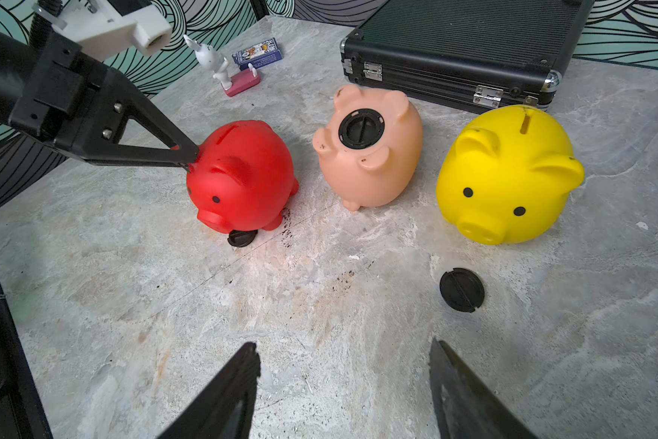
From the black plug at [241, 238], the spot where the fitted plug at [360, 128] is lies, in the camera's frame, 13.9 cm right, 10.4 cm up and 6.7 cm back.
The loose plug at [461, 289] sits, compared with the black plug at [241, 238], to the right in the photo.
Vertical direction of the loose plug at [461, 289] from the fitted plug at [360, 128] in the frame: down
